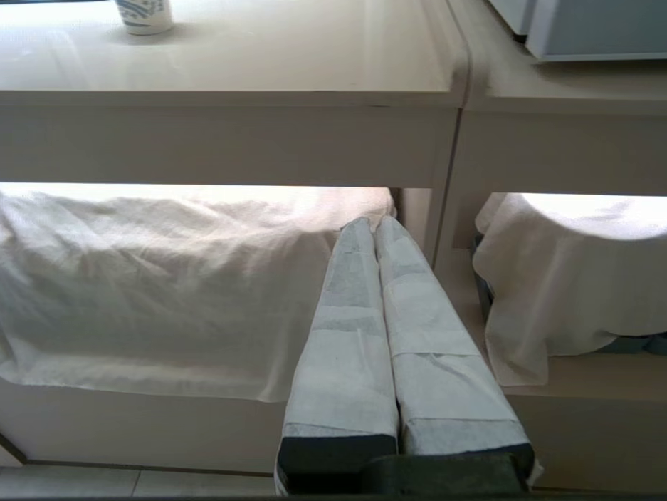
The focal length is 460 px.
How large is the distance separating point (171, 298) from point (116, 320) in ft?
0.380

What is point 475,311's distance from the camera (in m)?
0.852

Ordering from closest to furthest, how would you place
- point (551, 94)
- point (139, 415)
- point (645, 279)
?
point (551, 94)
point (645, 279)
point (139, 415)

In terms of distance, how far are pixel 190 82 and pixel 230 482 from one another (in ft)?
3.001

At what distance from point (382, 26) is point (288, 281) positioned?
375 mm

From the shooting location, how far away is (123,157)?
1.533 ft

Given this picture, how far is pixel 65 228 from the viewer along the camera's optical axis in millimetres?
767

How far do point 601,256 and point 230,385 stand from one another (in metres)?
0.597

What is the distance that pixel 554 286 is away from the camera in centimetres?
69.4

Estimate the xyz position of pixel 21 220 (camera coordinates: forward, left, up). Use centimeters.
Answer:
(77.2, 52.2, 5.0)

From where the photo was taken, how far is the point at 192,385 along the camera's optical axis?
0.757 metres

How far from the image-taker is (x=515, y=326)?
29.64 inches

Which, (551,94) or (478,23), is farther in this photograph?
(478,23)

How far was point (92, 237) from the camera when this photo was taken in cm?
75.5

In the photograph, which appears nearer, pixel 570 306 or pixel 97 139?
pixel 97 139

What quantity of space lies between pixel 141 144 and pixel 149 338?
1.404 ft

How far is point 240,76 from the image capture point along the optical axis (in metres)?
0.430

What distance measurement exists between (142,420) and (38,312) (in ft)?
0.889

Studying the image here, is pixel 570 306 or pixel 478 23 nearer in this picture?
pixel 478 23

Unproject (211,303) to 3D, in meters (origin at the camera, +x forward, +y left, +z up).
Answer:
(0.741, 0.195, -0.086)

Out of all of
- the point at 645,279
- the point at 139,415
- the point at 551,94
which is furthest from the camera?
the point at 139,415

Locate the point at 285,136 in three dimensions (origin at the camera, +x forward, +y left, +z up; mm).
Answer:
(439, 45, 107)

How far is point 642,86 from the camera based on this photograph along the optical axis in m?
0.410
